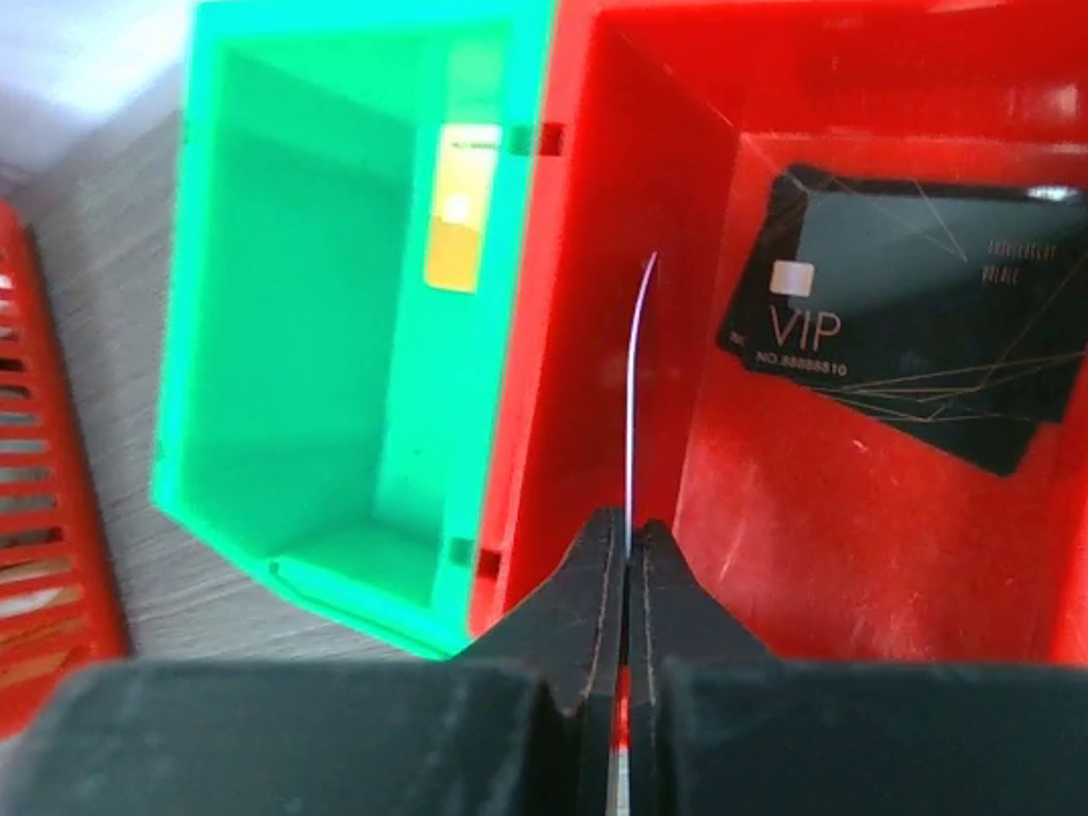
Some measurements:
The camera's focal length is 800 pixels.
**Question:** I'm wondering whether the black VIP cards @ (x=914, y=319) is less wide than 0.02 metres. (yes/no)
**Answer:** No.

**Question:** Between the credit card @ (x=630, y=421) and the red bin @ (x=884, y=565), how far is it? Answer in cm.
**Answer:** That's roughly 7.5 centimetres.

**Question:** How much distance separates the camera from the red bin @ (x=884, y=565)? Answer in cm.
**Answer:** About 20.1 centimetres from the camera.

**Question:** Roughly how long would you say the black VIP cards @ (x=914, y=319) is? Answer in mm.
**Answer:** Somewhere around 82 millimetres.

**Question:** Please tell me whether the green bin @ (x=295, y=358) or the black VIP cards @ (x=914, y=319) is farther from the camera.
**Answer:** The green bin.

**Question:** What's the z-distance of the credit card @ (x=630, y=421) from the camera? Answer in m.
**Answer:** I'd estimate 0.183 metres.

